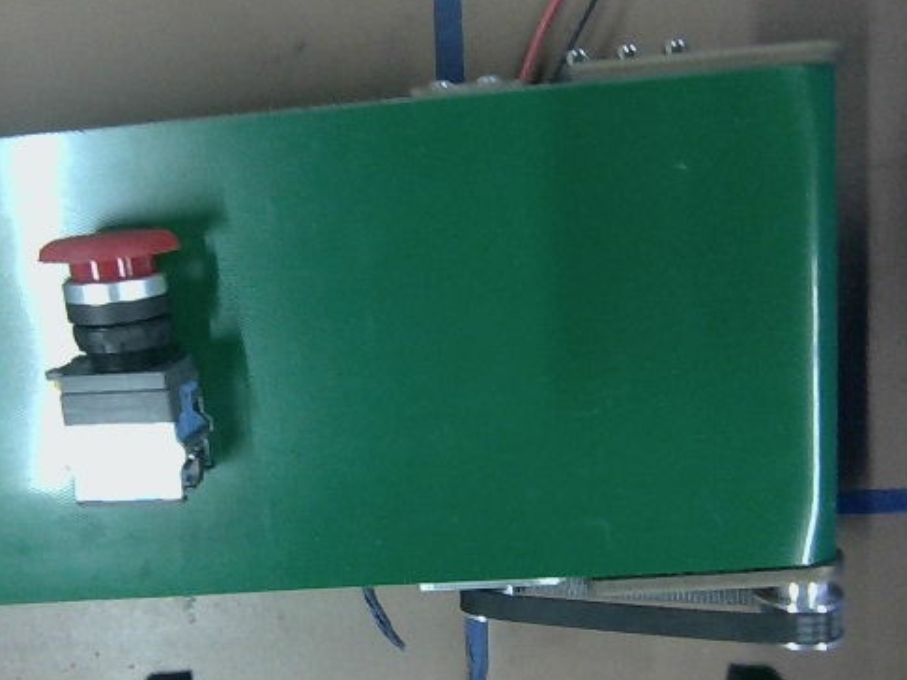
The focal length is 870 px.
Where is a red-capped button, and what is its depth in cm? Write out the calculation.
Location: (118, 255)
Edge pixels: (61, 263), (176, 248)
Apparent size = sqrt((176 - 61)^2 + (263 - 248)^2) = 116 px
True size ≈ 3.3 cm
Distance from the camera = focal length * true size / apparent size = 870 * 3.3 / 116 = 24.8 cm
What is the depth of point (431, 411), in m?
0.270
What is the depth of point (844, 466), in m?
0.337
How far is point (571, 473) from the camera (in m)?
0.271
